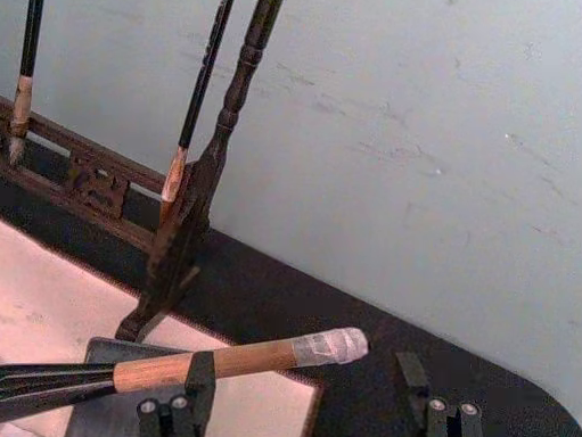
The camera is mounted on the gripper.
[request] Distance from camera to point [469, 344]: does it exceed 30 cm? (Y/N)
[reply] Y
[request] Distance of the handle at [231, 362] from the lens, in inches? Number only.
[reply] 7.8
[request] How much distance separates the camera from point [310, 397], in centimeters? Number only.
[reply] 32.2
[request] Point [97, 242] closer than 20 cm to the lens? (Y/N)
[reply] N
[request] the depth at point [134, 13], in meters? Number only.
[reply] 0.437
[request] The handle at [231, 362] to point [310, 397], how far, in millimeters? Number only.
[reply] 145
